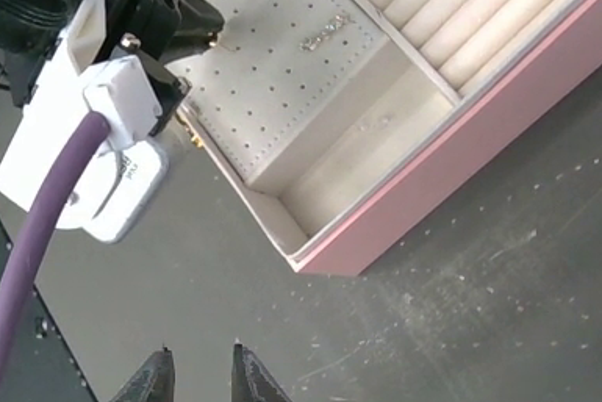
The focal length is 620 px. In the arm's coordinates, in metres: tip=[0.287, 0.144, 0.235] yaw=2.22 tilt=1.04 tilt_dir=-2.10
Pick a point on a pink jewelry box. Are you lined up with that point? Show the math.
Pink jewelry box: pixel (402, 33)
Spot straight below the gripper: (431, 335)
Gap right in the picture ≈ 0.007 m (as if seen from straight overhead; perspective puts the point's pixel left of the landing spot)
Gap up in the picture ≈ 0.140 m
Picture right, in the arm's axes = (cos(yaw), sin(yaw)) = (cos(2.22), sin(2.22)) = (-0.605, 0.797)
Picture up, in the arm's axes = (-sin(yaw), cos(yaw)) = (-0.797, -0.605)
Move = gap right × picture right + gap up × picture up = 0.007 × (-0.605, 0.797) + 0.140 × (-0.797, -0.605) = (-0.116, -0.079) m
Target = tip + move = (0.287, 0.144) + (-0.116, -0.079) = (0.171, 0.065) m
Distance to move = √((-0.116)² + (-0.079)²) = 0.140 m
Lined up (within 0.02 m)? 0.140 ≥ 0.02, so no
